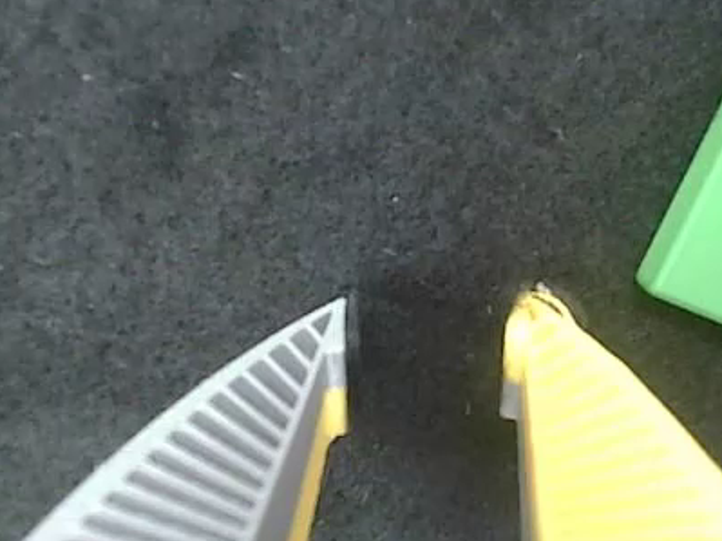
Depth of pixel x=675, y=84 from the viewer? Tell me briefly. Depth: 127 millimeters.
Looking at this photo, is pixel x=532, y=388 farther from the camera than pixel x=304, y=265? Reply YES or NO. NO.
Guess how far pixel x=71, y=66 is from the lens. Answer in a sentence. I'd say 135 millimeters.
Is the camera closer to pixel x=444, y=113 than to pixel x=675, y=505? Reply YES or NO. NO.
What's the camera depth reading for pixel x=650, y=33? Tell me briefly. Somewhere near 125 millimeters.
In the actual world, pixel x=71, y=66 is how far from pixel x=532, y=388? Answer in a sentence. My estimate is 89 millimeters.
